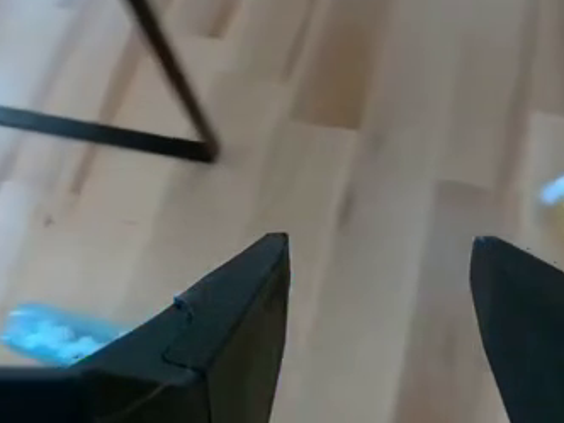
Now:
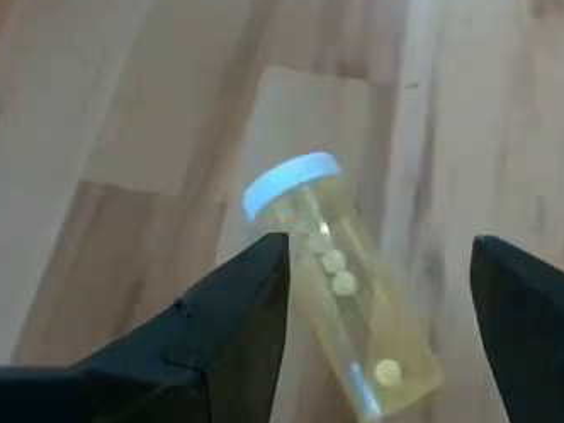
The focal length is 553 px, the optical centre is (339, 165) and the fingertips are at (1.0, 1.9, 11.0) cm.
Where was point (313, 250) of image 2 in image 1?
out of view
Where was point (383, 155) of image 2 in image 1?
out of view
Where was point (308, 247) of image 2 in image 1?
out of view
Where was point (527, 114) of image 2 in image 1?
out of view
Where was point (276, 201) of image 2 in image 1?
out of view
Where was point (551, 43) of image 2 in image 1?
out of view
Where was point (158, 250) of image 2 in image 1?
[487, 223]
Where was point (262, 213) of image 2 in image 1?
[556, 202]
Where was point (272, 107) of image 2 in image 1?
[539, 138]
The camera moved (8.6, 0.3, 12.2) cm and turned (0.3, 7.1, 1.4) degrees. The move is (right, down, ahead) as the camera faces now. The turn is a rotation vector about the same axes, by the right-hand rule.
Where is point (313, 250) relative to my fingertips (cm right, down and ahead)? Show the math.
Match in image 1: out of view, so can't triangulate
Depth by eye ≈ 14.1 cm
Right of the camera = (x - centre x) · depth / focal length = (313 - 339) · 14.1 / 553 = -0.7 cm
Down from the camera = (y - centre y) · depth / focal length = (250 - 165) · 14.1 / 553 = 2.2 cm
Offset = (right, down, depth) - fingertips = (-0.7, 2.2, 14.1) - (1.0, 1.9, 11.0) = (-1.7, 0.3, 3.1) cm
Is that point where the fingertips would close? no
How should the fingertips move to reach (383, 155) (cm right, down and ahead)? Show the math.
Match in image 1: out of view, so can't triangulate
Depth by eye ≈ 16.3 cm
Right of the camera = (x - centre x) · depth / focal length = (383 - 339) · 16.3 / 553 = 1.3 cm
Down from the camera = (y - centre y) · depth / focal length = (155 - 165) · 16.3 / 553 = -0.3 cm
Offset = (right, down, depth) - fingertips = (1.3, -0.3, 16.3) - (1.0, 1.9, 11.0) = (0.3, -2.2, 5.3) cm
Is that point where the fingertips would close? no
